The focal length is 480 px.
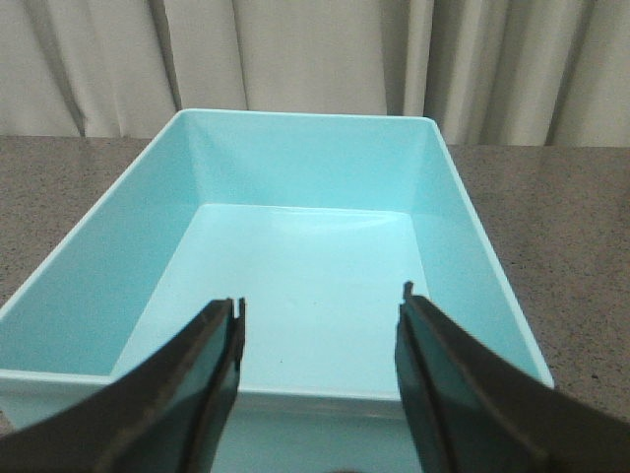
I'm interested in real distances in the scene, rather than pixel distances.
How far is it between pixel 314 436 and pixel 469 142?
57.2 cm

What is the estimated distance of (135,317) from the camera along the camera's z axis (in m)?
0.352

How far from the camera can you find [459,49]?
24.37 inches

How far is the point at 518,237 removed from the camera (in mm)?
465

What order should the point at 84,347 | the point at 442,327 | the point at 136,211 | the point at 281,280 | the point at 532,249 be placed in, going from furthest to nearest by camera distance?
the point at 532,249 → the point at 281,280 → the point at 136,211 → the point at 84,347 → the point at 442,327

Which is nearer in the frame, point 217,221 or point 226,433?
point 226,433

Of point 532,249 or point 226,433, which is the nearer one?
point 226,433

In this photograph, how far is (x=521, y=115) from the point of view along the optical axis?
2.163ft

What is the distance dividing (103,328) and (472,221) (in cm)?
23.9

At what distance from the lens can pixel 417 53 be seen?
23.84 inches

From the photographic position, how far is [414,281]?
402 mm

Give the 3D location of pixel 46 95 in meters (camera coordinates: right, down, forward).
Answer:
(-0.347, -0.154, 0.628)

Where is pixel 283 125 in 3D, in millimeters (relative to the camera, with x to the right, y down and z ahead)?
(-31, -84, 455)

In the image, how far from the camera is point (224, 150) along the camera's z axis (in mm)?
471

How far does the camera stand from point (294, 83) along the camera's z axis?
0.626 meters

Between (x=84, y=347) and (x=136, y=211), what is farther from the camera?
(x=136, y=211)

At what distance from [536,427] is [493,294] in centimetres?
19.5

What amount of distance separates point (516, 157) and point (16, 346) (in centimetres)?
58.2

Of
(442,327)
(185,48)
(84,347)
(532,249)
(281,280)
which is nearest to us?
(442,327)

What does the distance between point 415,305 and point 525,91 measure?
0.622 metres

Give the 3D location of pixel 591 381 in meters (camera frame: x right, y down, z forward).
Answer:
(0.181, 0.110, 0.319)

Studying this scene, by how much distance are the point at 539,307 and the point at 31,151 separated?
0.605 m

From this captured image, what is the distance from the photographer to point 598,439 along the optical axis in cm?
6.1
